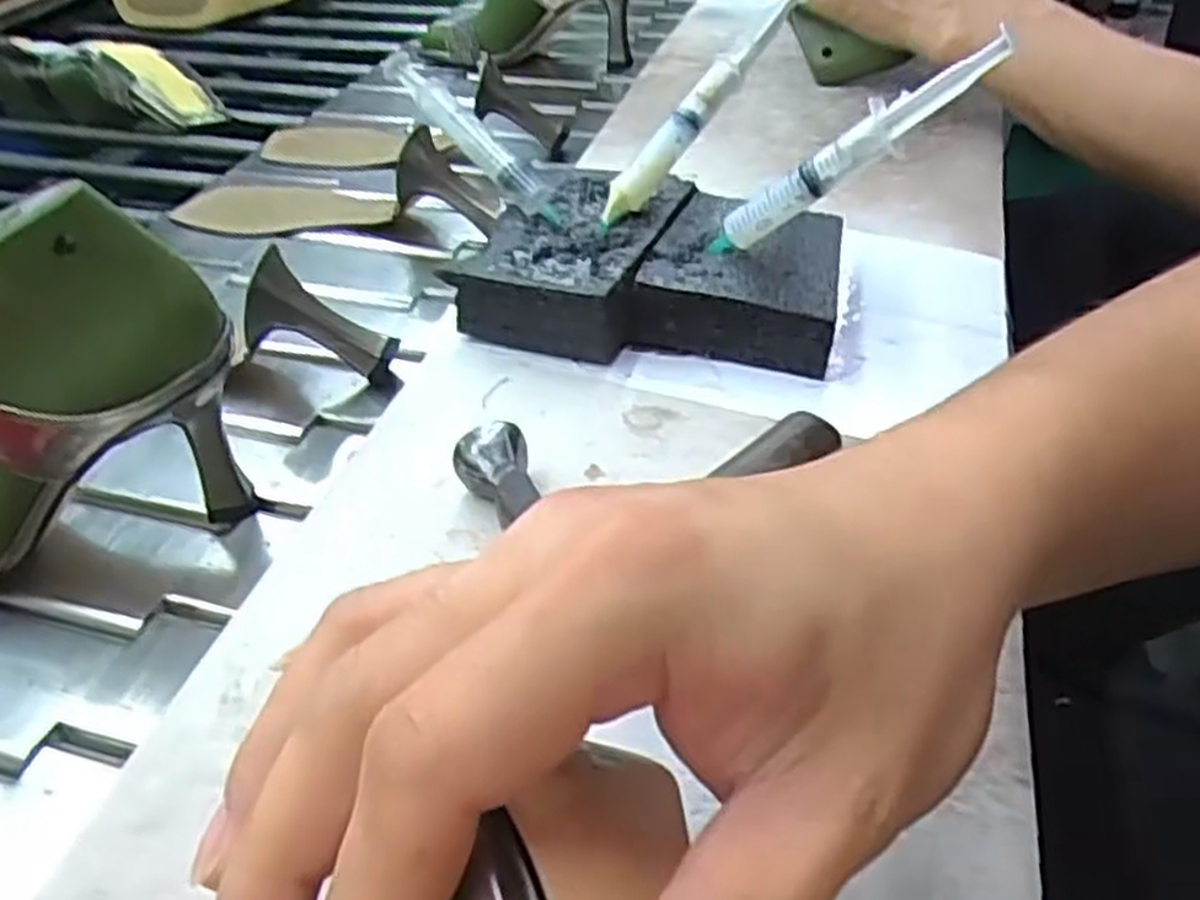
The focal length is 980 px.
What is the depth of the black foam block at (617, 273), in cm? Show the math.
Opposite edges: (436, 273), (836, 298)
Real size ~ 18.7 cm
Size in pixels = sqrt((836 - 436)**2 + (298 - 273)**2) = 401 px
Distance from the camera = focal length * real size / size in pixels = 980 * 18.7 / 401 = 45.7 cm
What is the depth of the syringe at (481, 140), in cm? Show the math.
Opposite edges: (389, 58), (561, 223)
Real size ~ 11.7 cm
Size in pixels = sqrt((561 - 389)**2 + (223 - 58)**2) = 238 px
Distance from the camera = focal length * real size / size in pixels = 980 * 11.7 / 238 = 48.2 cm
